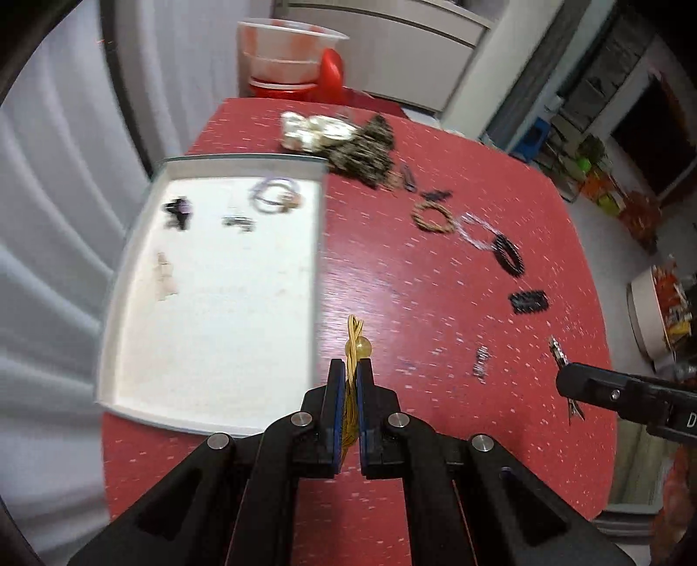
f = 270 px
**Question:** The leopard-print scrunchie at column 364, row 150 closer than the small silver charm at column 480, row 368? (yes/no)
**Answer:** no

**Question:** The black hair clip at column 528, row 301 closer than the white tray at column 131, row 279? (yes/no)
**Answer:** no

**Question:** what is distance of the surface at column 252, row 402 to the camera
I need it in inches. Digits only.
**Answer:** 8.2

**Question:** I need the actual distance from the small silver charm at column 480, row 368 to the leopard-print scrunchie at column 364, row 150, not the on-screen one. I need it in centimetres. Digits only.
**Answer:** 29.9

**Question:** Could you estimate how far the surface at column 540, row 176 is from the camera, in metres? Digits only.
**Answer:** 0.485

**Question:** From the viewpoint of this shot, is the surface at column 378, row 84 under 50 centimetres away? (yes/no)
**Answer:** no

